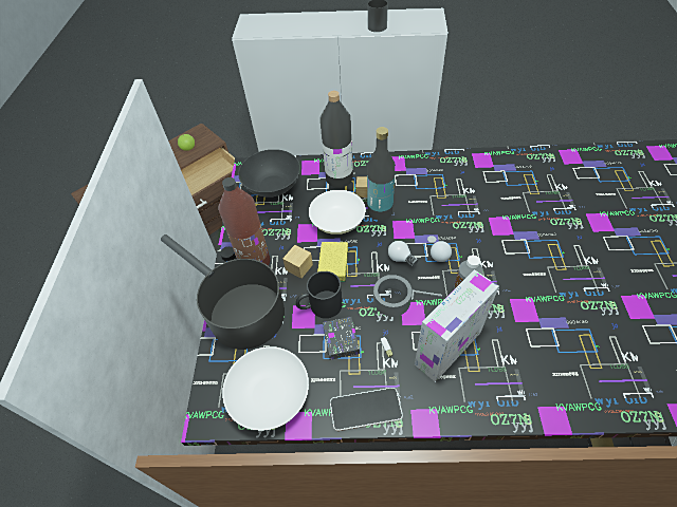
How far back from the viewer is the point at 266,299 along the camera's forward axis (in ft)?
4.127

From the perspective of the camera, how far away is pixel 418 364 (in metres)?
1.112

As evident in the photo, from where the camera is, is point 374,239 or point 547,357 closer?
point 547,357

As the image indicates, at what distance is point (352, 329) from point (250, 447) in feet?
3.496

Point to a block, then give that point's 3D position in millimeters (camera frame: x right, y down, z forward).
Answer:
(297, 261), at (-109, 21, 1265)

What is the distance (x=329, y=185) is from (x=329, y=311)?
48.2cm

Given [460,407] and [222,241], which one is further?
[222,241]

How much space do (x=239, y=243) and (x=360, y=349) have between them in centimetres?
40.3

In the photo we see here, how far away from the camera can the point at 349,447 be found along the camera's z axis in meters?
1.924

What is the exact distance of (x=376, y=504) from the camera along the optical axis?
1.159 metres

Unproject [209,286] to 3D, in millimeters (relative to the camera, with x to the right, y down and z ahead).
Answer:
(-327, 85, 1205)

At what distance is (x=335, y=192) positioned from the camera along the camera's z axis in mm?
1430

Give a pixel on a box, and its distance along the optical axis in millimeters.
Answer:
(341, 338), 1152 millimeters

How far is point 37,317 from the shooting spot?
907mm

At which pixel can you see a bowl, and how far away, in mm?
(336,211), 1434 mm

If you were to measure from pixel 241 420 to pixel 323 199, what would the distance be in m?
0.679

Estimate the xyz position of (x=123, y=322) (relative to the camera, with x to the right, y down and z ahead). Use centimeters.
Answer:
(-55.7, 17.9, 122.7)

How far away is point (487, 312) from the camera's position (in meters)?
1.074

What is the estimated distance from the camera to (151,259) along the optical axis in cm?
141.0

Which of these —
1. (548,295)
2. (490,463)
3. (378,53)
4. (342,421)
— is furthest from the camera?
(378,53)
